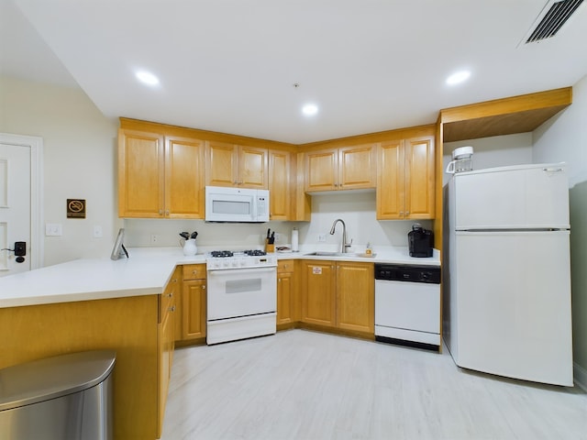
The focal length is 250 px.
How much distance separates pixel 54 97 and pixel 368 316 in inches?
154

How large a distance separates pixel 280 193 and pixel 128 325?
2305 mm

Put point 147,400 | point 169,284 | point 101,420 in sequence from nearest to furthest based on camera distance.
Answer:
point 101,420
point 147,400
point 169,284

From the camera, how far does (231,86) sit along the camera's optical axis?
198 cm

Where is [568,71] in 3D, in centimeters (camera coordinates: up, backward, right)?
(109, -181, 201)

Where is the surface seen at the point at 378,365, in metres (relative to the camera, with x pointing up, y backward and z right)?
(-1.30, -2.20, 0.76)

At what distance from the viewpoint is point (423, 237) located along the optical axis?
2684 mm

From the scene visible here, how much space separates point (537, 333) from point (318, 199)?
2531mm

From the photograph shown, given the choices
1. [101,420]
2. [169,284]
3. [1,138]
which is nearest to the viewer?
[101,420]

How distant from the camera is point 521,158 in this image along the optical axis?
8.77 ft

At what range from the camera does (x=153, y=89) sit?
2014 millimetres

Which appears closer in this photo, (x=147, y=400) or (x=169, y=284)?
(x=147, y=400)

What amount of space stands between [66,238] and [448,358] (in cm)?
391

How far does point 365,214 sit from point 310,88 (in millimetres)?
1813

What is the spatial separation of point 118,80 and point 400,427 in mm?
3092

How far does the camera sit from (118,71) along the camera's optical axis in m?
1.80

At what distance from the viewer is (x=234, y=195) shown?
2967 mm

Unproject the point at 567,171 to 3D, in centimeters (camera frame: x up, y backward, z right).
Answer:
(36, -182, 202)

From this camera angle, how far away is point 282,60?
167 cm

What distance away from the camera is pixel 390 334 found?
2.57 metres

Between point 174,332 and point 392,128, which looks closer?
point 174,332

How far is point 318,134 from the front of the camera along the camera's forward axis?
3004 mm
